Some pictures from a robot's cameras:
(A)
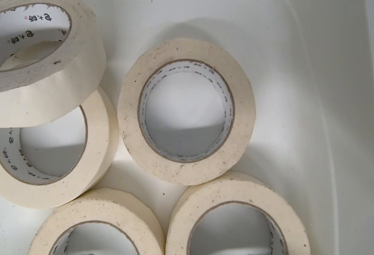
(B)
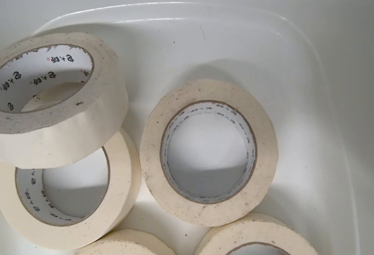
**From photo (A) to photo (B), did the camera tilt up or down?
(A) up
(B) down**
A

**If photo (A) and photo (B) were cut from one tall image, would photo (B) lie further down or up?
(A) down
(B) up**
B

